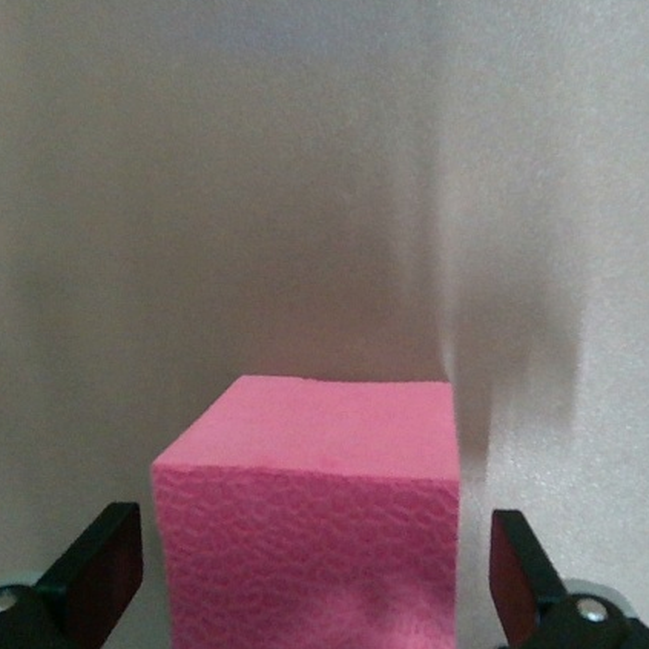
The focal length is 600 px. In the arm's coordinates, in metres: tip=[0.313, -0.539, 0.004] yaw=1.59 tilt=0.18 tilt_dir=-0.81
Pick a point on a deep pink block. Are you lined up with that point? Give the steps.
Deep pink block: pixel (307, 496)
Where the gripper would land: (317, 539)
Gap right in the picture ≈ 0.008 m
Gap up in the picture ≈ 0.038 m
Picture right, in the arm's axes = (cos(yaw), sin(yaw)) = (cos(1.59), sin(1.59)) = (-0.019, 1.000)
Picture up, in the arm's axes = (-sin(yaw), cos(yaw)) = (-1.000, -0.019)
Move = gap right · picture right + gap up · picture up = 0.008 · (-0.019, 1.000) + 0.038 · (-1.000, -0.019) = (-0.038, 0.007) m
New position = tip + move = (0.313, -0.539) + (-0.038, 0.007) = (0.275, -0.532) m
Length of the move = √((-0.038)² + 0.007²) = 0.039 m
Lined up (within 0.02 m)? 0.039 ≥ 0.02, so no
